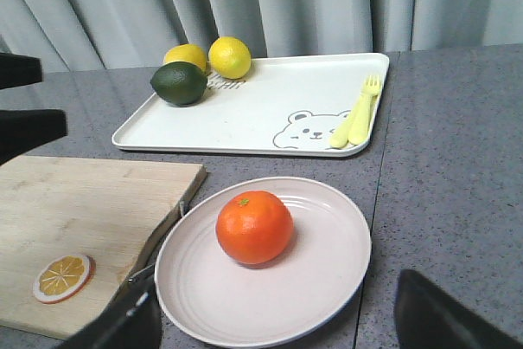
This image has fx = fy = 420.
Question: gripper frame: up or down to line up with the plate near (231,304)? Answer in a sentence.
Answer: It's down in the gripper's frame.

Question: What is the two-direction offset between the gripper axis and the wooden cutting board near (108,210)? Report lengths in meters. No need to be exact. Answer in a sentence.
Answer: It's 0.20 meters left and 0.12 meters down.

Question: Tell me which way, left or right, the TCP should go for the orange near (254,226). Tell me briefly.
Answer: Confirmed: left.

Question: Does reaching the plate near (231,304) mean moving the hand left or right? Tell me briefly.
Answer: Left, no doubt.

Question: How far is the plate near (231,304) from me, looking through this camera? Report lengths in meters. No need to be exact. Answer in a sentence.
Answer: The depth is 0.37 meters.

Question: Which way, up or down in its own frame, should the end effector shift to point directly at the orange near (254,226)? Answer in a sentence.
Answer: It's down in the gripper's frame.

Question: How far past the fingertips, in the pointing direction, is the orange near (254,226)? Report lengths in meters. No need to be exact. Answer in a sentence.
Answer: I'd say 0.24 meters.

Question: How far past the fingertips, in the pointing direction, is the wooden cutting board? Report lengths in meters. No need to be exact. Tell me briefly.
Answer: Approximately 0.35 meters.

